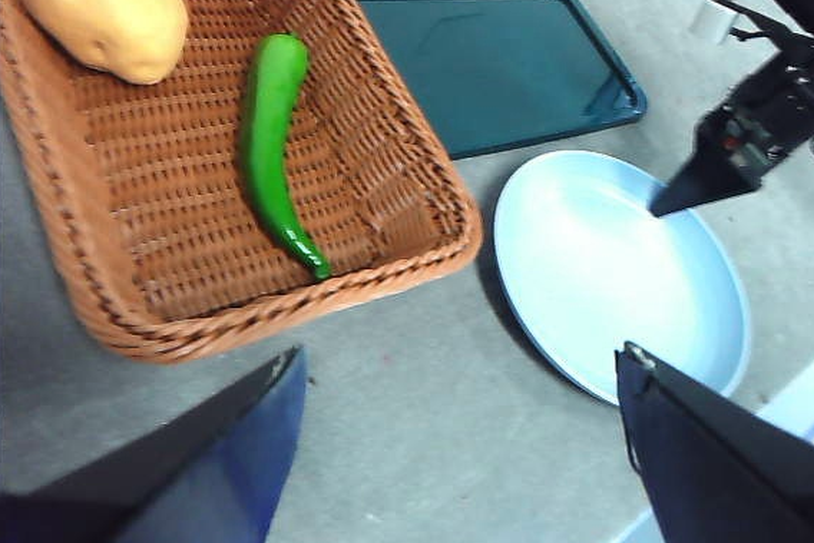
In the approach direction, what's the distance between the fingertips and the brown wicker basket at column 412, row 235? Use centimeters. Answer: 23.1 cm.
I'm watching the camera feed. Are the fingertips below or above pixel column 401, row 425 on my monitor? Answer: Above.
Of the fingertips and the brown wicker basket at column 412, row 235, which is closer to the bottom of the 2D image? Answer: The fingertips.
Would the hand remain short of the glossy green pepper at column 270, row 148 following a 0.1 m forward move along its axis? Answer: Yes.
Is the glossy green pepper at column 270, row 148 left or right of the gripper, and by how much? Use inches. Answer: Left by 4.2 in.
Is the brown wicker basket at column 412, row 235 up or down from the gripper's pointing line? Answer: Down.
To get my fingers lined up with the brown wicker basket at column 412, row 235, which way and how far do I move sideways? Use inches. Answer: Left by 1.2 in.
